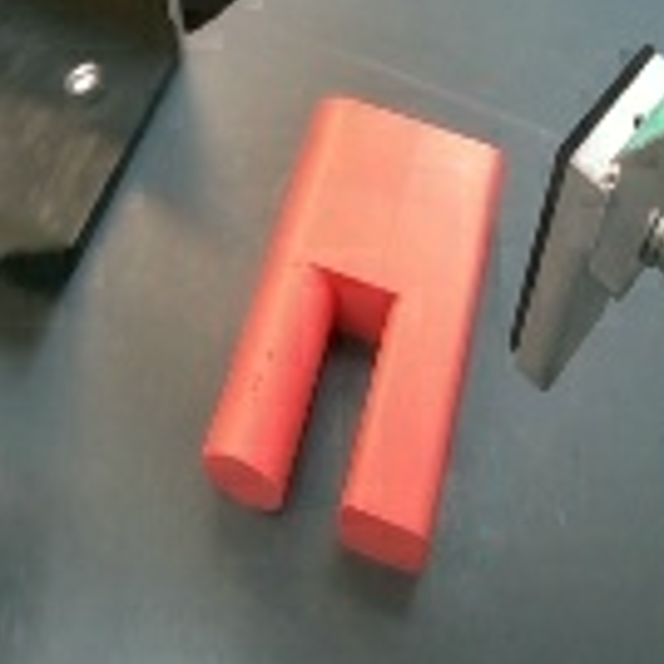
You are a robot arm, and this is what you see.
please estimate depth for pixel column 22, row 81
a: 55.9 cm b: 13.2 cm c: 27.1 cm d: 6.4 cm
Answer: c
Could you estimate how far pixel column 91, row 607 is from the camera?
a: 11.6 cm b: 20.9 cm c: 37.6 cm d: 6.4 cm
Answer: b
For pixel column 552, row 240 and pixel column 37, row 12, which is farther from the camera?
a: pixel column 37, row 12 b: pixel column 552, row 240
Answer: a
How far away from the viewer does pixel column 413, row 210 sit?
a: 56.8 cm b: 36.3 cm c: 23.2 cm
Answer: c
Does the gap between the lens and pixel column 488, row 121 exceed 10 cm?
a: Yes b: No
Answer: a
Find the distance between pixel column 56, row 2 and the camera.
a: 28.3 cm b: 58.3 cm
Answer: a
